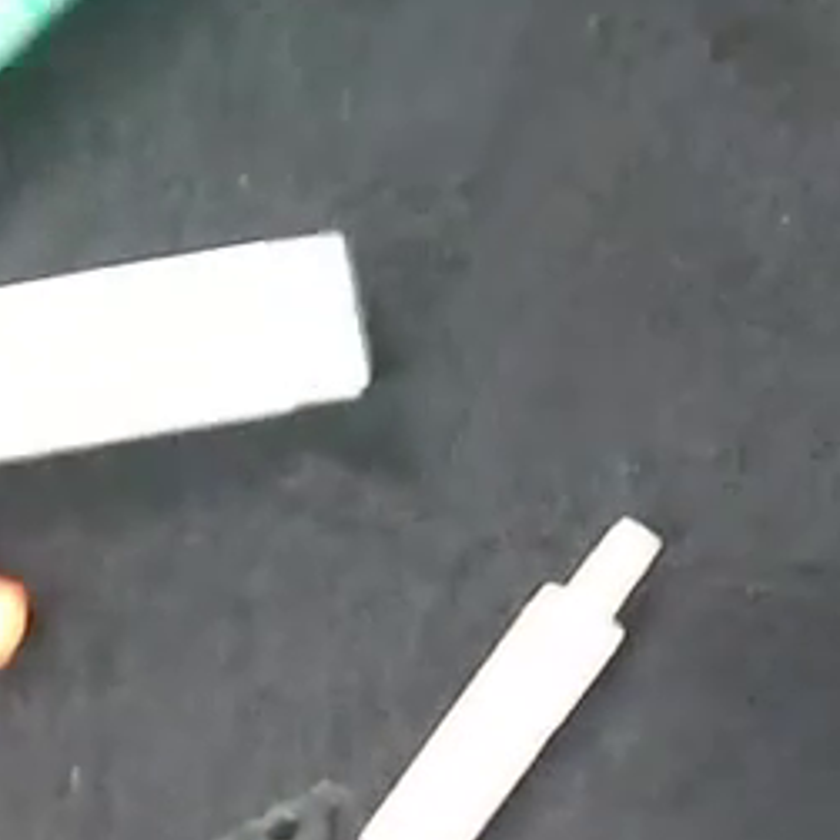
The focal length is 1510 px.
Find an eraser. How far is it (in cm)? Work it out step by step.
Pixel: (252, 329)
Opposite edges: (63, 275), (92, 446)
Size in the image = sqrt((92 - 63)^2 + (446 - 275)^2) = 173 px
True size ≈ 1.9 cm
Distance from the camera = focal length * true size / size in the image = 1510 * 1.9 / 173 = 16.6 cm
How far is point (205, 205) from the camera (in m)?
0.17
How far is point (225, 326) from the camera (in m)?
0.17
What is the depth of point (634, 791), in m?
0.17
